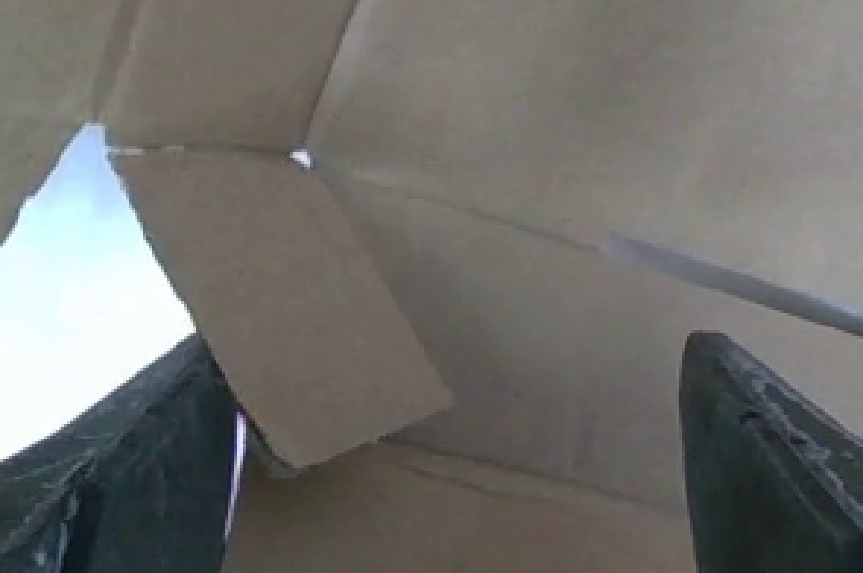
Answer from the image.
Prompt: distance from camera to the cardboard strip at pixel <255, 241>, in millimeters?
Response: around 142 mm

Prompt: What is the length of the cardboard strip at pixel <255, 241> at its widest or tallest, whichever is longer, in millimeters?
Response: around 39 mm

